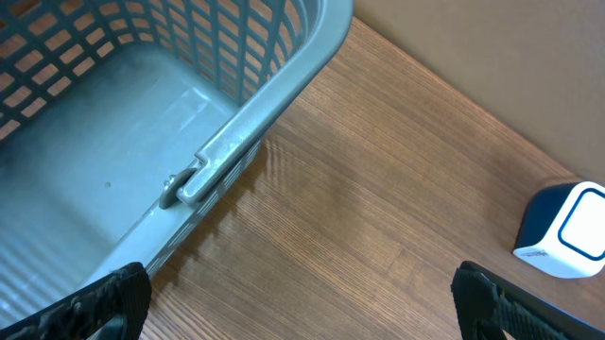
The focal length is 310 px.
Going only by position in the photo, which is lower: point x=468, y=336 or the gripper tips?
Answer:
point x=468, y=336
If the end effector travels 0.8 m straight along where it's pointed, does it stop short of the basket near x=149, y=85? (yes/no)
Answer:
no
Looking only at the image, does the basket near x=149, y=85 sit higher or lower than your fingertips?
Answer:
higher
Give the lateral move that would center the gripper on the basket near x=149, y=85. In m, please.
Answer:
0.204 left
